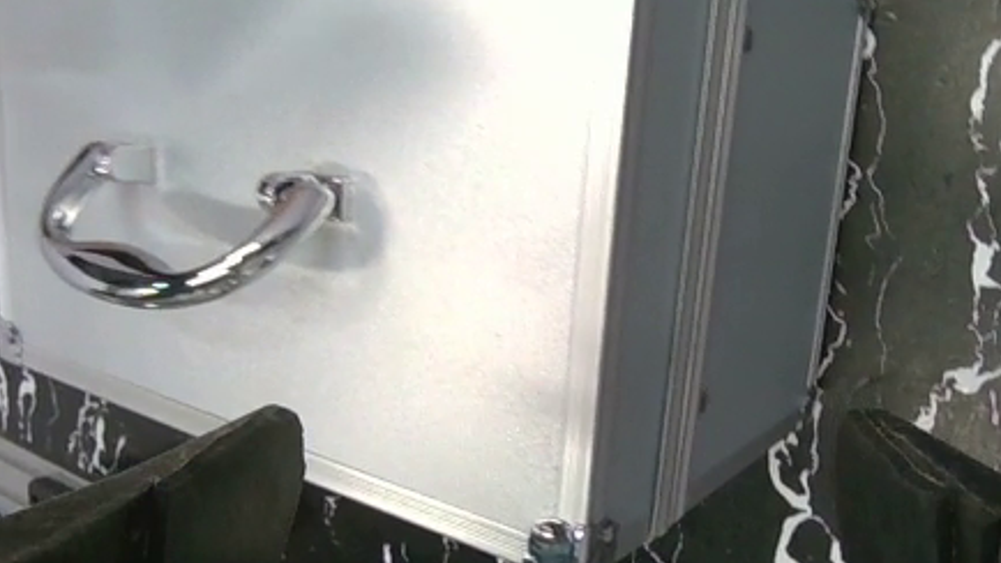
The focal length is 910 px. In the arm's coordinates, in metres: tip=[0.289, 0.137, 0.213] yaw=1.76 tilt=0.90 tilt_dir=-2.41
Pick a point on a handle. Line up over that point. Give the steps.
Handle: at (123, 275)
Going straight down, the gripper lands at: (891, 301)
Error right in the image ≈ -0.141 m
Error up in the image ≈ 0.016 m
Image right, in the arm's axes = (cos(yaw), sin(yaw)) = (cos(1.76), sin(1.76)) = (-0.188, 0.982)
Image up, in the arm's axes = (-sin(yaw), cos(yaw)) = (-0.982, -0.188)
Move = error right × image right + error up × image up = -0.141 × (-0.188, 0.982) + 0.016 × (-0.982, -0.188) = (0.011, -0.141) m
Goal = tip + move = (0.289, 0.137) + (0.011, -0.141) = (0.300, -0.004) m
Distance to move = √(0.011² + (-0.141)²) = 0.141 m
Lined up already (within 0.02 m)? 0.141 ≥ 0.02, so no
